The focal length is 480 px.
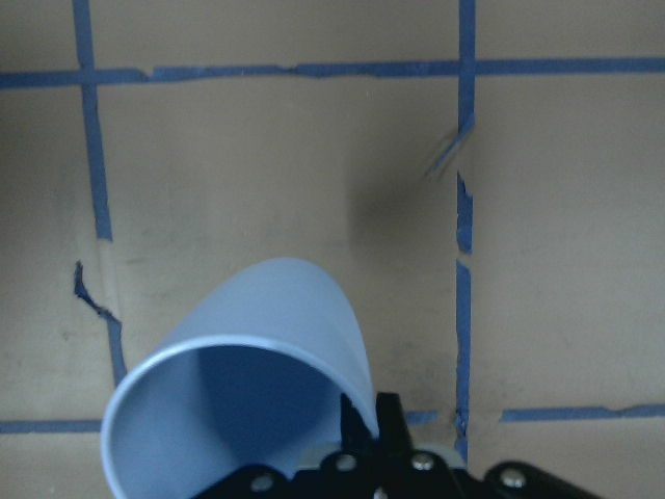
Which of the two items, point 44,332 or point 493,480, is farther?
point 44,332

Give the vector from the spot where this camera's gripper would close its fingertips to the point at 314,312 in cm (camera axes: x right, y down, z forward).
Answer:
(-1.9, -3.7, 0.5)

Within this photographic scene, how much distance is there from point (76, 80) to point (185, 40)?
7.3 cm

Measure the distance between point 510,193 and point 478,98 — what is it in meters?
0.064

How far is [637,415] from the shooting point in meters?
0.339

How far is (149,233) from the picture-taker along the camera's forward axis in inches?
12.39

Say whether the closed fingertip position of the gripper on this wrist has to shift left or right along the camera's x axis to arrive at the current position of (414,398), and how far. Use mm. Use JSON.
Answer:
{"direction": "right", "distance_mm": 42}

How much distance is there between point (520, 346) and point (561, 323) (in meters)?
0.032

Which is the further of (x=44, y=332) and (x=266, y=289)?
(x=44, y=332)

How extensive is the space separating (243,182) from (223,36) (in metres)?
0.089

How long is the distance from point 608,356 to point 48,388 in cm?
38.9

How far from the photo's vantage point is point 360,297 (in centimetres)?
32.3

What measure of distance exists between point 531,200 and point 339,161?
0.127m

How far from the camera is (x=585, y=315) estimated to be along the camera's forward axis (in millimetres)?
326

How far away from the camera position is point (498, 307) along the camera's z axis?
324mm

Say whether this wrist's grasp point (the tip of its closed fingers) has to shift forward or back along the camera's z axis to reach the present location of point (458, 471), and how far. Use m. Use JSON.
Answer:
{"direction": "back", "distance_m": 0.047}

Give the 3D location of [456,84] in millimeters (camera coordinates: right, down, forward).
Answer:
(73, -101, 299)

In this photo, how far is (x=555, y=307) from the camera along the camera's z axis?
0.325 metres

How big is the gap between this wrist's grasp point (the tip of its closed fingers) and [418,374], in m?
0.181

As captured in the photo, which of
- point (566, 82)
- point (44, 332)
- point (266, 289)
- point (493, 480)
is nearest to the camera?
point (493, 480)

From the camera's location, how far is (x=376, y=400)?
0.152m

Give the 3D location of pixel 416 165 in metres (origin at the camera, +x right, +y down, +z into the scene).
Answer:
(0.050, -0.052, 0.308)

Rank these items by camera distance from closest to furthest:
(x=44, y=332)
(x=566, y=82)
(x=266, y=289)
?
(x=266, y=289), (x=566, y=82), (x=44, y=332)

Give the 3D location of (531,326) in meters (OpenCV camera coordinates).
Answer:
(0.131, 0.055, 0.327)

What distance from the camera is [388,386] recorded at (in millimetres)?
334

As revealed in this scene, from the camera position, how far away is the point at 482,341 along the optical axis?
329 mm
